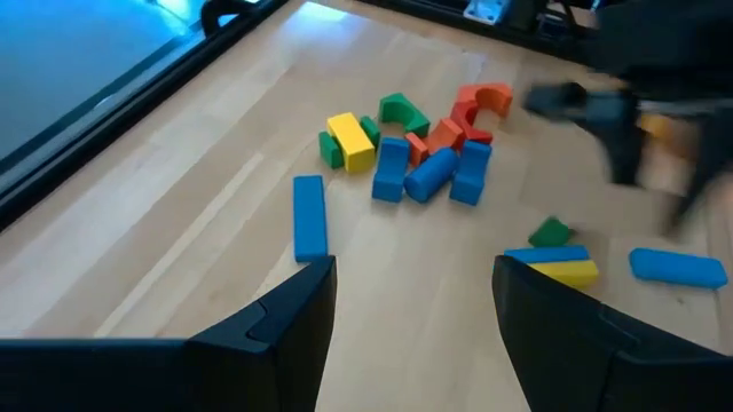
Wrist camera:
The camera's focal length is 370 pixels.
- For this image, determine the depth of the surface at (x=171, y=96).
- 17.9in
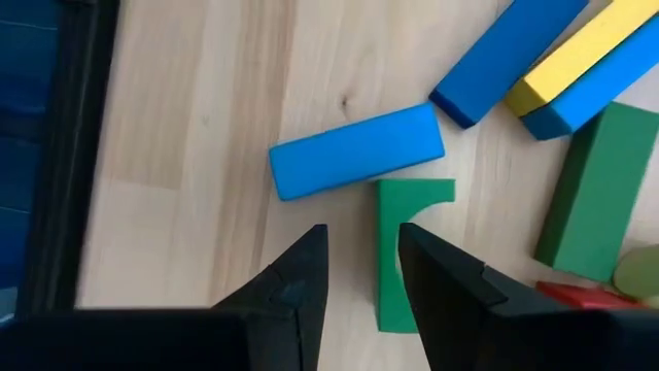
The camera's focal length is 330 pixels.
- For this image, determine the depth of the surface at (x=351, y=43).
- 6.3in
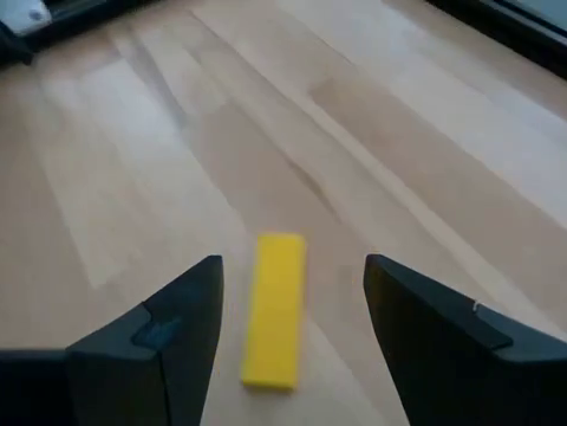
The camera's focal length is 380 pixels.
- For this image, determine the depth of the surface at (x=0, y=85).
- 12.5in
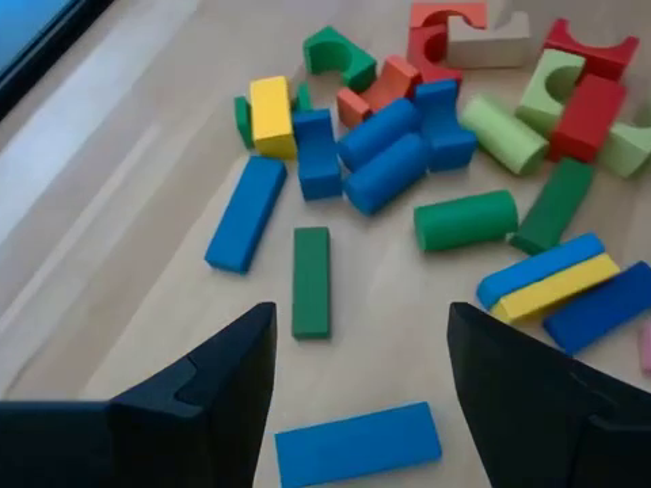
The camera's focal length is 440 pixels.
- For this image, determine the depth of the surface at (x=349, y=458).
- 9.5in
